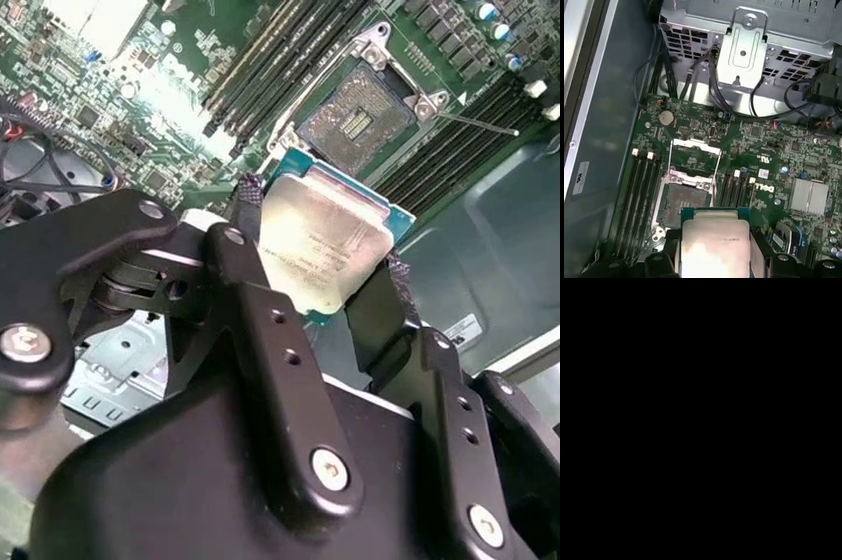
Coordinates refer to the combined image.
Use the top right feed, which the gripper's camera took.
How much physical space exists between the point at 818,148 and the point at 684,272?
0.260 meters

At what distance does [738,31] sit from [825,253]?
0.301 meters

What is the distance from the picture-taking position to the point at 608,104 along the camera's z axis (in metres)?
0.235

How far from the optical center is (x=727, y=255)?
0.479ft

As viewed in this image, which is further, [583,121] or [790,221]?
[790,221]

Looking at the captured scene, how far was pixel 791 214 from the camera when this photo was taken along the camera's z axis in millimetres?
320

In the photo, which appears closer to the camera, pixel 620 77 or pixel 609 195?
pixel 620 77

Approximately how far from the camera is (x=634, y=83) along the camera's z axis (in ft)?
0.981

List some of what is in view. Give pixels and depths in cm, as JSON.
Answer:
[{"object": "cpu cover", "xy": [696, 157], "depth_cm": 32.9}]

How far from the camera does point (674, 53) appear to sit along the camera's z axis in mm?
343

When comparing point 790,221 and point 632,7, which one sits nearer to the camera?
point 632,7

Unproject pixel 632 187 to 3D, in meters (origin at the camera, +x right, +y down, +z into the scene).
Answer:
(-0.095, 0.065, 0.323)

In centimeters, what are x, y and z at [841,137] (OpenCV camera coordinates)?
(19.0, -0.2, 33.0)

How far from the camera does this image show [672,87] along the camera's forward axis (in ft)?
1.146

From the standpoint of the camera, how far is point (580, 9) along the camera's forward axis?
36.9cm

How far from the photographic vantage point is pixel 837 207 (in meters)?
0.322

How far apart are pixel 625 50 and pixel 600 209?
0.182 m

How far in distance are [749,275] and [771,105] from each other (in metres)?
0.252
